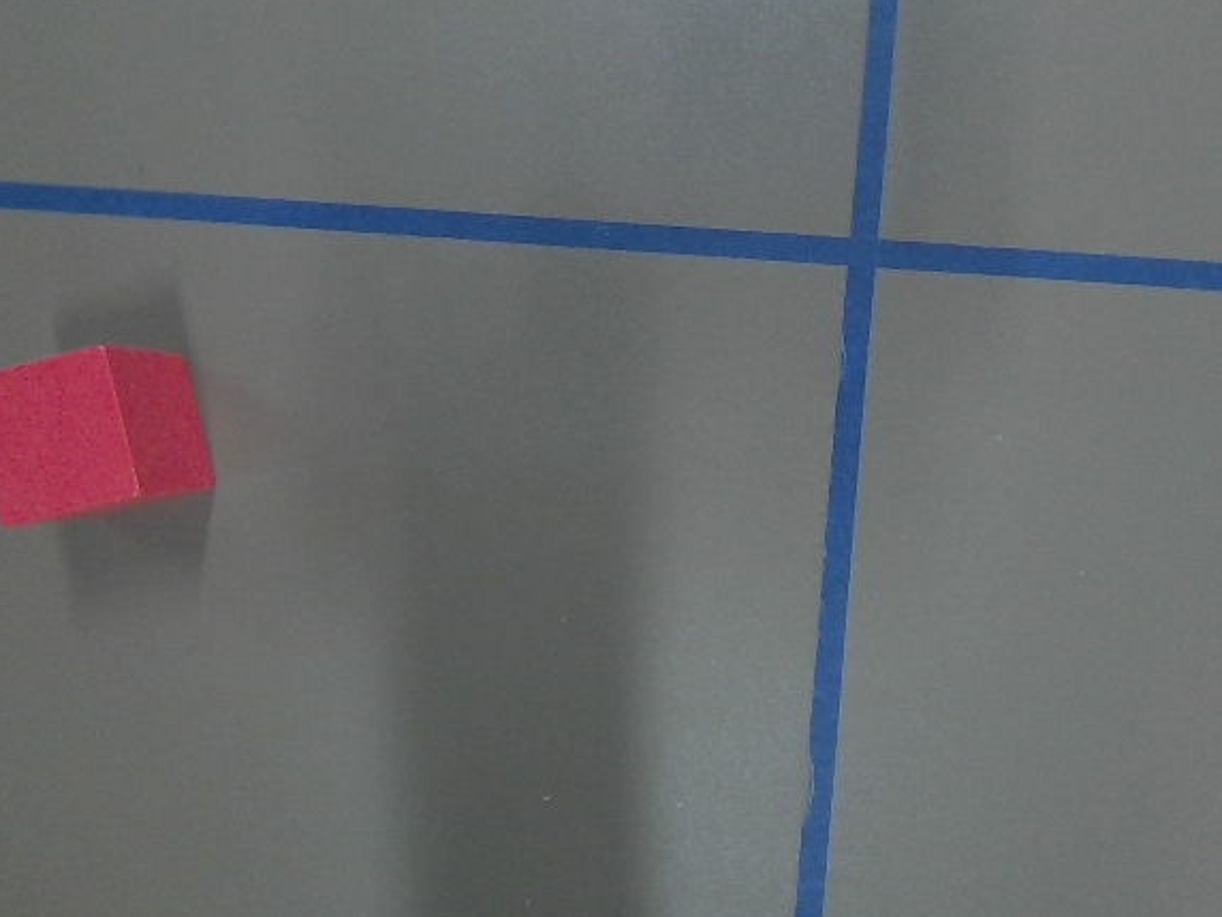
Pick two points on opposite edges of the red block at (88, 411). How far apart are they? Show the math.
Real span ≈ 5.1 cm
Edges: (77, 352), (108, 507)
Span in the image = √((108 - 77)² + (507 - 352)²) = 158 px
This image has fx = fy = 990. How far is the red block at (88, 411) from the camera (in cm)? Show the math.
Distance = focal length × real span / span in the image = 990 × 5.1 / 158 = 32.0 cm
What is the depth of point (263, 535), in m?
0.366
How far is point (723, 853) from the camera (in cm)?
36.0
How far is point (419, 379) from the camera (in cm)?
36.2
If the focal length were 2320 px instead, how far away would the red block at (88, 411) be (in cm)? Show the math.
Distance = focal length × real span / span in the image = 2320 × 5.1 / 158 = 74.9 cm
